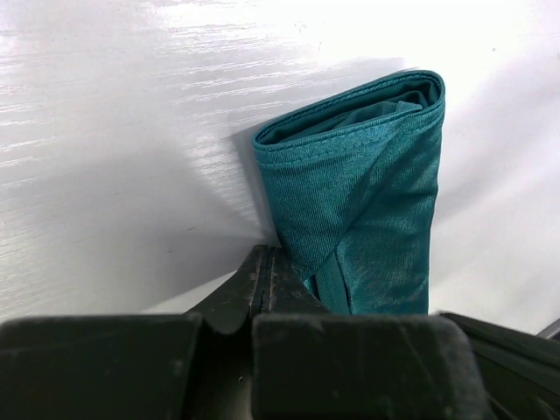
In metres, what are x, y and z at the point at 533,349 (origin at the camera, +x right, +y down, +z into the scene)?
(0.083, 0.044, 0.111)

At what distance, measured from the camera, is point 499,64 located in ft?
0.553

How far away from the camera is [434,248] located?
21.9 cm

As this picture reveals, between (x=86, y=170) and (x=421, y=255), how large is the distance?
166 mm

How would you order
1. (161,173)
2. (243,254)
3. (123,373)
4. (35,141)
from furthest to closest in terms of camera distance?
(243,254) → (161,173) → (35,141) → (123,373)

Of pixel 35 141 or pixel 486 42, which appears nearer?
pixel 35 141

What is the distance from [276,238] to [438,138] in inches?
3.20

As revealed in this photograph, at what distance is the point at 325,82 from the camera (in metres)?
0.127

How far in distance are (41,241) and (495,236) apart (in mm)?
278

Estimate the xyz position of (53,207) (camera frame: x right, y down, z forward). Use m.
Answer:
(-0.069, -0.002, 0.102)

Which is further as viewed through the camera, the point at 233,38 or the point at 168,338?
the point at 233,38

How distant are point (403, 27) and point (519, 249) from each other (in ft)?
0.795

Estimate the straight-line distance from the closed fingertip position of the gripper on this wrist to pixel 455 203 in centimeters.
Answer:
12.7

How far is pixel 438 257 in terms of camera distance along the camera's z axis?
8.96 inches

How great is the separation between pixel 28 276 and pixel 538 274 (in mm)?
412

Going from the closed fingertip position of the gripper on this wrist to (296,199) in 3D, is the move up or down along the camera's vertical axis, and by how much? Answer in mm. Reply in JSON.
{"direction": "up", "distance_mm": 22}

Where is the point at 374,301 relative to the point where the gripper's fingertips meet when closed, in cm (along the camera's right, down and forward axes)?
(5.8, 3.3, 4.4)

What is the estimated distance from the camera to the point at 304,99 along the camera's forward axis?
0.413 feet

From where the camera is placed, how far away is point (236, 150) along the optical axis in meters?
0.122

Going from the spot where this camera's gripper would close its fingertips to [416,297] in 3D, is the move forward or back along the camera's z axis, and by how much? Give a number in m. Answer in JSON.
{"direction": "forward", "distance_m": 0.055}

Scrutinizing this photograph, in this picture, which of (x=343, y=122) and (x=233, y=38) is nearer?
(x=233, y=38)

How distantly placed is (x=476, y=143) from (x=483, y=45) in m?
0.053

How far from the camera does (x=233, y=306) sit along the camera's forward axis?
82 mm

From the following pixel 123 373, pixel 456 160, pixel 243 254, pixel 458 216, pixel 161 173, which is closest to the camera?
pixel 123 373

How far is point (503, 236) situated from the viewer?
0.261 metres

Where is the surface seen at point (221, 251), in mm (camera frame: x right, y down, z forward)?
(-25, 15, 139)

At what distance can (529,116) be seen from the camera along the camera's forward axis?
0.666 feet
